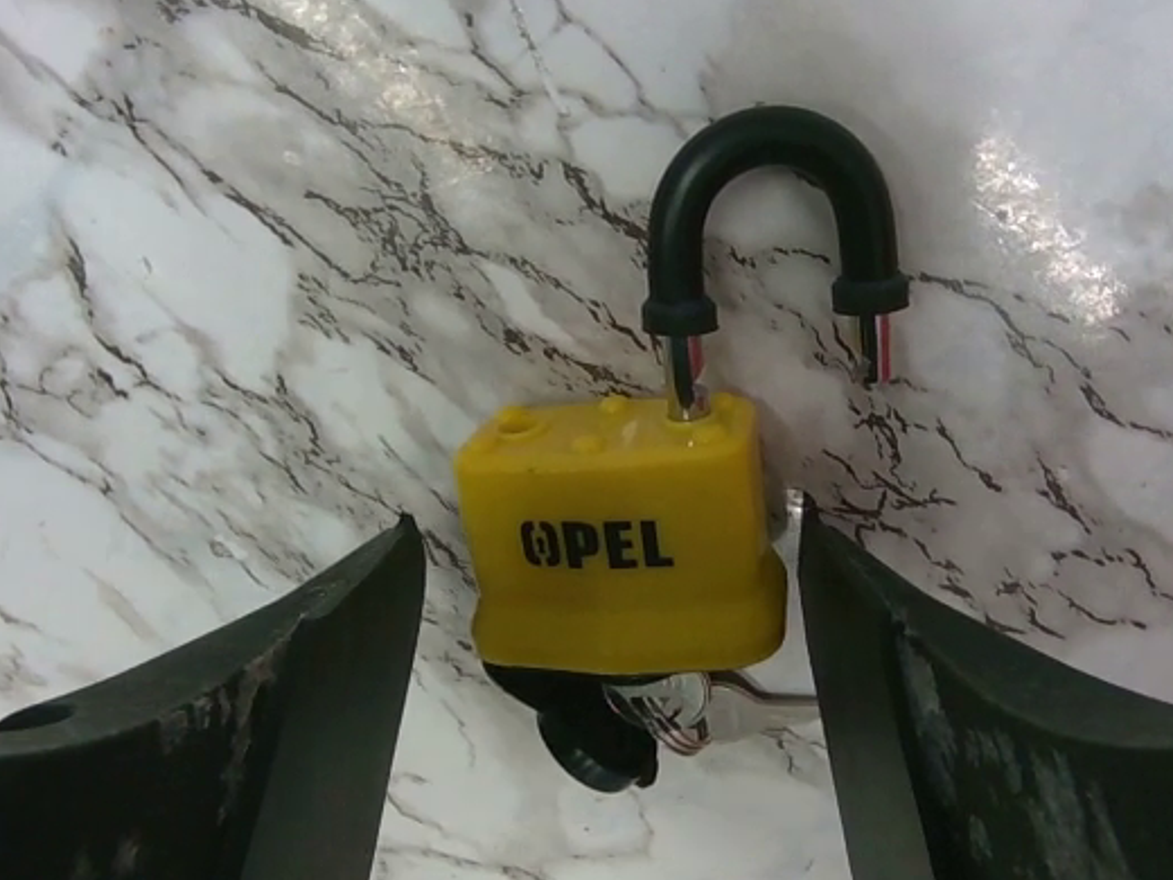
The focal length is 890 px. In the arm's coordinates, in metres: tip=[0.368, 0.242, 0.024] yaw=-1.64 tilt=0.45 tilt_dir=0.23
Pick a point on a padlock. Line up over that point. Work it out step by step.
Padlock: pixel (625, 565)
Where the gripper would land: (608, 546)
Offset right in the image ≈ 0.007 m
Offset up in the image ≈ 0.011 m (measured parallel to the ground, though from here the point appears below the landing spot)
Image right, in the arm's axes = (cos(yaw), sin(yaw)) = (cos(-1.64), sin(-1.64)) = (-0.069, -0.998)
Image up, in the arm's axes = (-sin(yaw), cos(yaw)) = (0.998, -0.069)
Move = offset right × image right + offset up × image up = 0.007 × (-0.069, -0.998) + 0.011 × (0.998, -0.069) = (0.010, -0.008) m
Target = tip + move = (0.368, 0.242) + (0.010, -0.008) = (0.378, 0.234) m
Length of the move = √(0.010² + (-0.008)²) = 0.013 m
Lined up before moving (within 0.02 m)? 0.013 < 0.02, so yes
